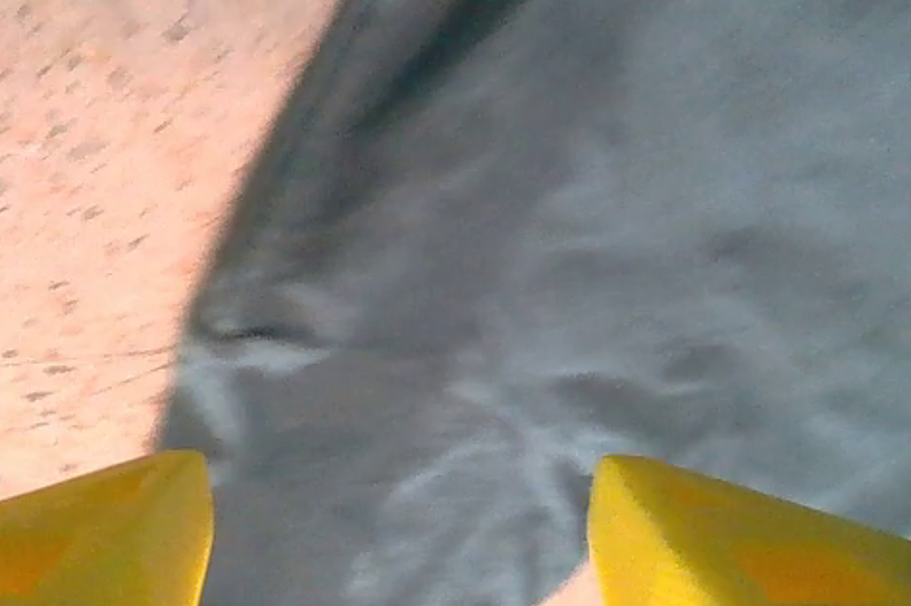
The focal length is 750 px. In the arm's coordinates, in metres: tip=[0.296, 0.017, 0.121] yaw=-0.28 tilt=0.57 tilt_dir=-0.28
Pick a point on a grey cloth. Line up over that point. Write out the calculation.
Grey cloth: at (630, 170)
Going straight down, the gripper lands at: (149, 183)
Gap right in the image ≈ 0.163 m
Gap up in the image ≈ -0.033 m
Image right, in the arm's axes = (cos(yaw), sin(yaw)) = (cos(-0.28), sin(-0.28)) = (0.961, -0.276)
Image up, in the arm's axes = (-sin(yaw), cos(yaw)) = (0.276, 0.961)
Move = gap right × image right + gap up × image up = 0.163 × (0.961, -0.276) + (-0.033) × (0.276, 0.961) = (0.148, -0.077) m
Target = tip + move = (0.296, 0.017) + (0.148, -0.077) = (0.444, -0.060) m
Length of the move = √(0.148² + (-0.077)²) = 0.167 m
Already lined up (within 0.02 m)? 0.167 ≥ 0.02, so no
